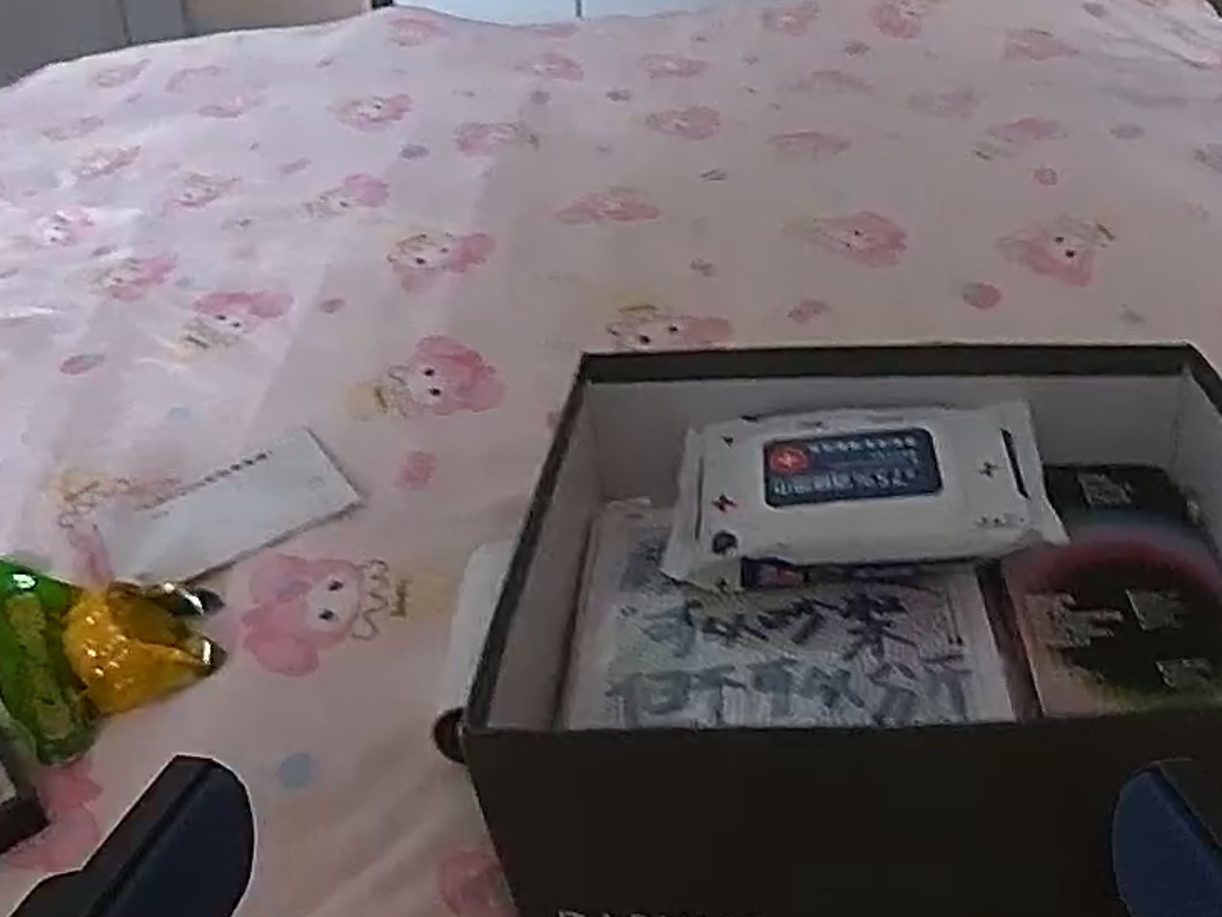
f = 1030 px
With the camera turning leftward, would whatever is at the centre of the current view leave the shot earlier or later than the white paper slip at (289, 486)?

earlier

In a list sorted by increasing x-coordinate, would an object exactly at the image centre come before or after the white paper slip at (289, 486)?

after

